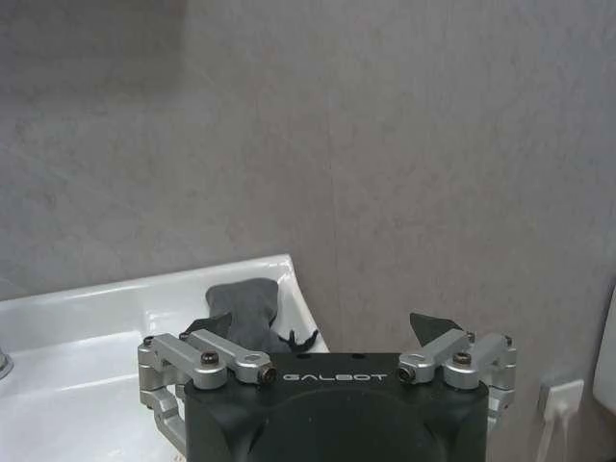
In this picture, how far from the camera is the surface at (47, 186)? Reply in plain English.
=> In this image, the depth of the surface at (47, 186) is roughly 46.5 cm.
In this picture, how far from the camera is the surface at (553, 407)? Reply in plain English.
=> In this image, the depth of the surface at (553, 407) is roughly 89.6 cm.
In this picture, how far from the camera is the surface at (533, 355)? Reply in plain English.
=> In this image, the depth of the surface at (533, 355) is roughly 82.6 cm.
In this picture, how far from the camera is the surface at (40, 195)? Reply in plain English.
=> In this image, the depth of the surface at (40, 195) is roughly 46.7 cm.
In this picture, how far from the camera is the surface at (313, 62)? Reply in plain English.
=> In this image, the depth of the surface at (313, 62) is roughly 49.0 cm.
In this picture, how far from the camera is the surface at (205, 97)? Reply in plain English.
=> In this image, the depth of the surface at (205, 97) is roughly 47.5 cm.
